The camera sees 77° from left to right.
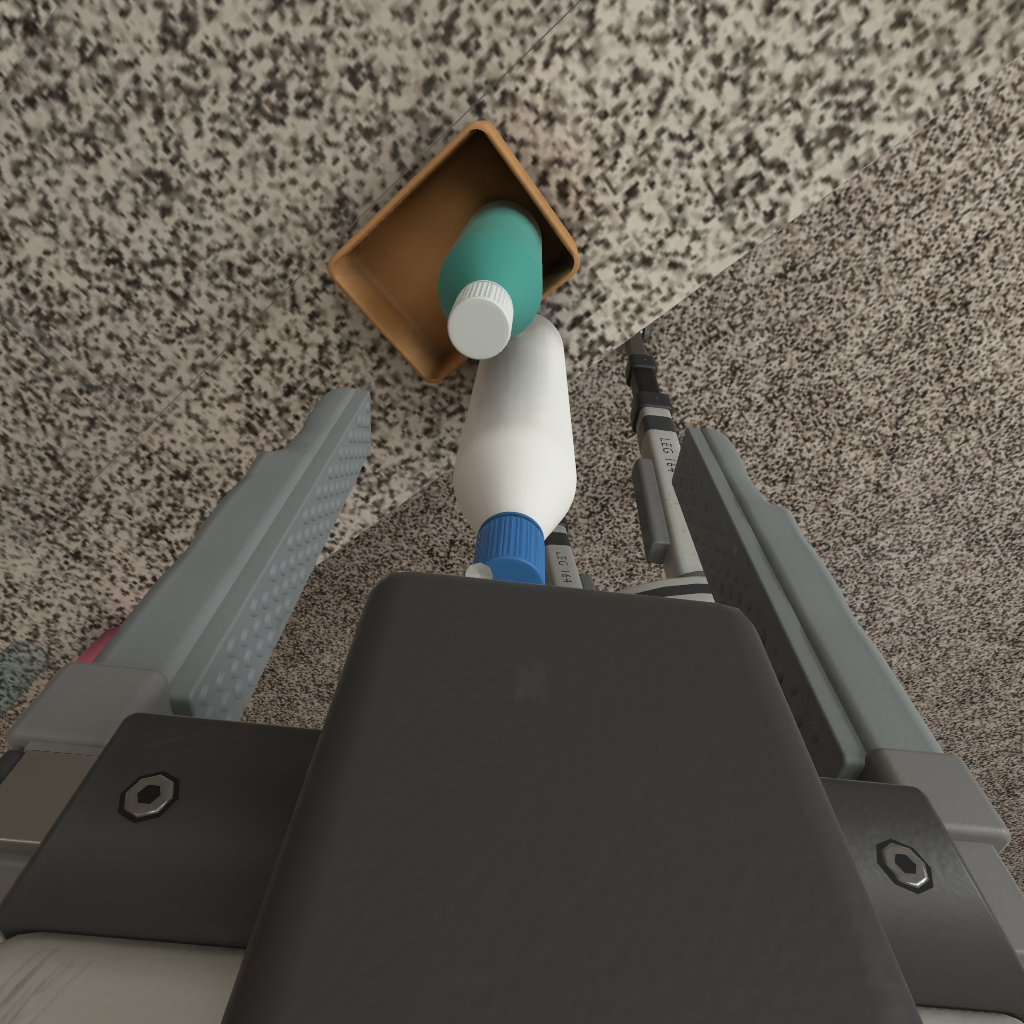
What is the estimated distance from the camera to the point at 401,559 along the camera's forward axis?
160.1cm

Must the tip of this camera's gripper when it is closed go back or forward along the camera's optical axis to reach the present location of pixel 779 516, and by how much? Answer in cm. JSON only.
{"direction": "back", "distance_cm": 3.9}

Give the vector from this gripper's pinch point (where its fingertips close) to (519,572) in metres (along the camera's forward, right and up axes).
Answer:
(0.084, -0.001, -0.044)

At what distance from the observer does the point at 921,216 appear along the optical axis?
1147 mm

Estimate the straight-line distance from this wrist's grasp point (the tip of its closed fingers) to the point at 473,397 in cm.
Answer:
22.0

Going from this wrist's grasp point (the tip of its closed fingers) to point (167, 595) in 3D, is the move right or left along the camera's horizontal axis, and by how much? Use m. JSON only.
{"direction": "left", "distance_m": 0.053}

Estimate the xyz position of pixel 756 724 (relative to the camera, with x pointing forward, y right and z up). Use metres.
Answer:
(0.041, 0.016, -0.014)

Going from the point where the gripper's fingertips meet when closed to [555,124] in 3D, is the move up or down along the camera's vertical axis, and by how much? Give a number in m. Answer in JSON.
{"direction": "up", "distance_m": 0.240}

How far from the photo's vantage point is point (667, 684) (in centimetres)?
4.3

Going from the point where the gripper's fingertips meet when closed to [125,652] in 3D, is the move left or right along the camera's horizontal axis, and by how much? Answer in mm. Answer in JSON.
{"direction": "left", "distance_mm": 53}

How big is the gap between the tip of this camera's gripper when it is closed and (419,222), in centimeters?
35.4

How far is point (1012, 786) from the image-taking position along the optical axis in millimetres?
1985

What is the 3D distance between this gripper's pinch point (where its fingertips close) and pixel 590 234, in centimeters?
35.0

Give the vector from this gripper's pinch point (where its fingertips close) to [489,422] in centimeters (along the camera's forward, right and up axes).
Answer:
(15.3, -1.5, 2.6)

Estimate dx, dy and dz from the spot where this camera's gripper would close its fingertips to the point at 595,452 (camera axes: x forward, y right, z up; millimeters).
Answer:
(1254, 183, 113)

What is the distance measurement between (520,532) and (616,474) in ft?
3.977

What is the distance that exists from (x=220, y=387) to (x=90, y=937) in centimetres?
55.1

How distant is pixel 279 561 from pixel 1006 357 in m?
1.591

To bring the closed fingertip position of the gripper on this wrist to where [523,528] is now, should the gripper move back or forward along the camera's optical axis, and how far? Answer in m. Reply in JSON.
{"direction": "forward", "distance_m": 0.099}

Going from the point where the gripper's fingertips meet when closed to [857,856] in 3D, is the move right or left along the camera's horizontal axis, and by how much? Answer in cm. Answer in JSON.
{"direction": "right", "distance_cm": 2.8}
